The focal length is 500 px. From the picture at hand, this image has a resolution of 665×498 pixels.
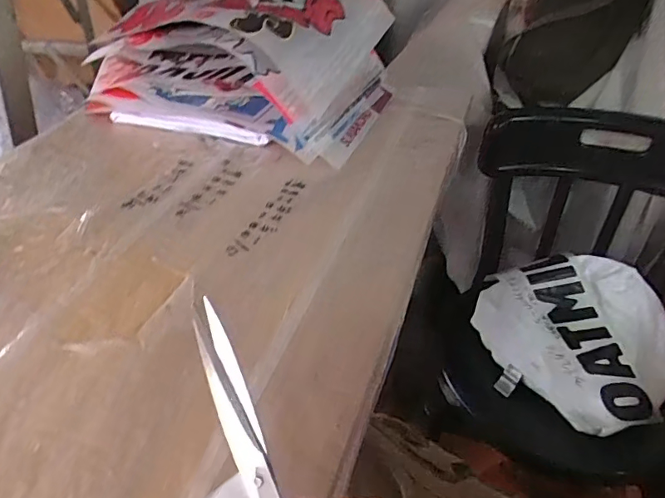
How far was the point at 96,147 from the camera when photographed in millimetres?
670

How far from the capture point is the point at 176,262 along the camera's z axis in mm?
483

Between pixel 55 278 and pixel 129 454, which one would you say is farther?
pixel 55 278

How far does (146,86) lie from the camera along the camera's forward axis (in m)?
0.68

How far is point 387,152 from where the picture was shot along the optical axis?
0.65 meters

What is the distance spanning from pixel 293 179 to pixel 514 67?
1.888ft

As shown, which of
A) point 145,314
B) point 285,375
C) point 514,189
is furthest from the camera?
point 514,189

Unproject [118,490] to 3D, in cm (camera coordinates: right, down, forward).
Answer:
(-13.9, 15.7, 31.8)

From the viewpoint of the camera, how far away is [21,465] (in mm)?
325

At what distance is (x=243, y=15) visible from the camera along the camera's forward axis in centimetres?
58.1

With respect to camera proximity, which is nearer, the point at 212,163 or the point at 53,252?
the point at 53,252

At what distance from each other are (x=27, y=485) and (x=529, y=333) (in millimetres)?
720

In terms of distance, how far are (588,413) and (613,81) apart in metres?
0.55

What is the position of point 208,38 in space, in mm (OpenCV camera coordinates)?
(-146, -247, 574)

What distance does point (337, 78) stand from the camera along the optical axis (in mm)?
650

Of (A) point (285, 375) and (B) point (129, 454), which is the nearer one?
(B) point (129, 454)

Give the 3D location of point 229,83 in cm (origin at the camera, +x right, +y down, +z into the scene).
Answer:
(-12.7, -20.3, 60.1)

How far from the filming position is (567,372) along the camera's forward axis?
30.39 inches

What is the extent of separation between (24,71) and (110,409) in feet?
3.51

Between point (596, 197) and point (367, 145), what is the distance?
1.573 feet

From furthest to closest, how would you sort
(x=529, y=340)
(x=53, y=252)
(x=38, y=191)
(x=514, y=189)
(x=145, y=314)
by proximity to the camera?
1. (x=514, y=189)
2. (x=529, y=340)
3. (x=38, y=191)
4. (x=53, y=252)
5. (x=145, y=314)

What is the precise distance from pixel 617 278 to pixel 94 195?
837 millimetres

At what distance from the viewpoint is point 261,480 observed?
21.6 cm
